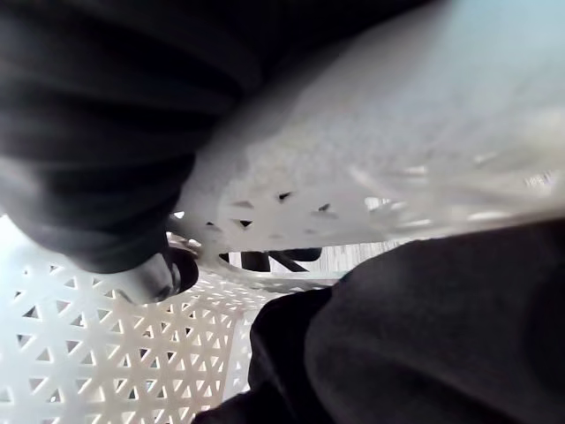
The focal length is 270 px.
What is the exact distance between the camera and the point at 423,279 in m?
0.071

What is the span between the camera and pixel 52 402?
0.371ft

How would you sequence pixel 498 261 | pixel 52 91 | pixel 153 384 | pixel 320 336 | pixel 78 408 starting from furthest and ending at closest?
pixel 153 384
pixel 78 408
pixel 320 336
pixel 498 261
pixel 52 91

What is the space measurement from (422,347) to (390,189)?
0.040 m

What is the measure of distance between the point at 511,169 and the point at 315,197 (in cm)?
3.9

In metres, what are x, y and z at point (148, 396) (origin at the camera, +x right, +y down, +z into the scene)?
(-0.073, 0.100, 0.152)

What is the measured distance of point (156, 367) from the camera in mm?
160

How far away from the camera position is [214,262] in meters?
0.119

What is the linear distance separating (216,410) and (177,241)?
0.059 metres

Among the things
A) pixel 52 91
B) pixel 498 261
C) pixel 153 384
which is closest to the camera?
pixel 52 91

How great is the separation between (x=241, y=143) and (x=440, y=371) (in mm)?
70

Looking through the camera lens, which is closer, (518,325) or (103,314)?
(518,325)

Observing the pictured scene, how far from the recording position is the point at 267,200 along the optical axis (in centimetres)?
7.3

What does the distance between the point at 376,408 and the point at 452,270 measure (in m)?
0.041

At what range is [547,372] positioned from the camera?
0.048 meters

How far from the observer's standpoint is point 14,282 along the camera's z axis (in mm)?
106

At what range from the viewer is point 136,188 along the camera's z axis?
53mm

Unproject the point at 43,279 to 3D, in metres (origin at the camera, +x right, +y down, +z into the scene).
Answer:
(-0.102, 0.025, 0.115)

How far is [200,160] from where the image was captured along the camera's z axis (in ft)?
0.220

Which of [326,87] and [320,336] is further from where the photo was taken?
[320,336]

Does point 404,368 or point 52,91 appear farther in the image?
point 404,368

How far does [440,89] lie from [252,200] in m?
0.049

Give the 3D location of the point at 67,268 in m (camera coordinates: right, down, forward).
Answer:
(-0.097, 0.021, 0.123)
